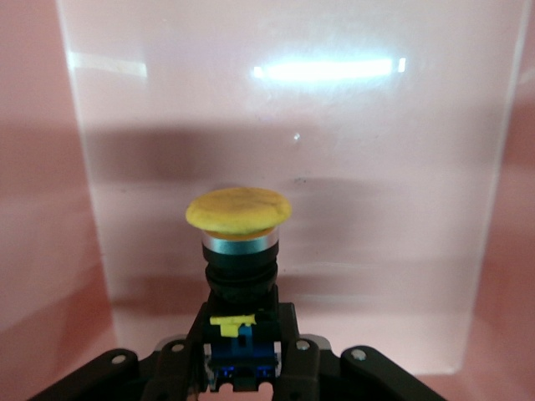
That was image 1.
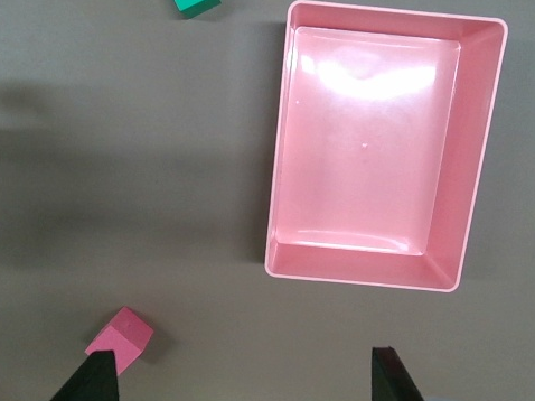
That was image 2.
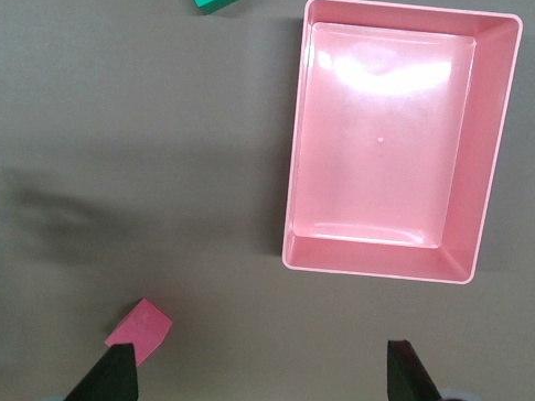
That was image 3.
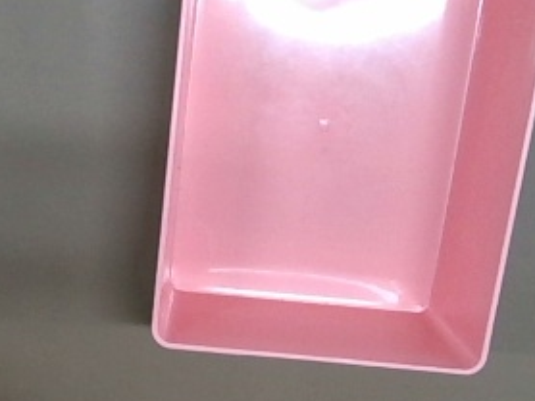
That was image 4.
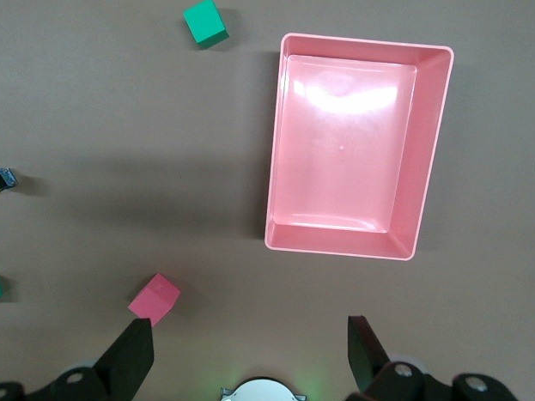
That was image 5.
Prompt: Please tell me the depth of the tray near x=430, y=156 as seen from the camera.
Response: 49.3 cm

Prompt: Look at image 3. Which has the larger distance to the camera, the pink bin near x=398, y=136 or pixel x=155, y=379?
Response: Pixel x=155, y=379

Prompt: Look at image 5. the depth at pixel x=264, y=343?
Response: 69.4 cm

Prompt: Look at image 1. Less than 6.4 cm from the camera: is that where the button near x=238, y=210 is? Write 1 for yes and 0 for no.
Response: 0

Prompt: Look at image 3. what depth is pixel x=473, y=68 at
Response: 54.5 cm

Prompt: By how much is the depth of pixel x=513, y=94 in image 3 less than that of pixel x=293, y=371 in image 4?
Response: 9.3 cm

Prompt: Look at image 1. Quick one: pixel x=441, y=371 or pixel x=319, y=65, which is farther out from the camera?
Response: Pixel x=441, y=371

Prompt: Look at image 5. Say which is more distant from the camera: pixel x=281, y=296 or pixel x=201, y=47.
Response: Pixel x=281, y=296

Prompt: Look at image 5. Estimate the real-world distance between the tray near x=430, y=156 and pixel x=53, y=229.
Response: 69.0 cm

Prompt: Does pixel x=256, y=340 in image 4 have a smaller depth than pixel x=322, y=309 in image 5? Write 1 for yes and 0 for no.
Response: 1

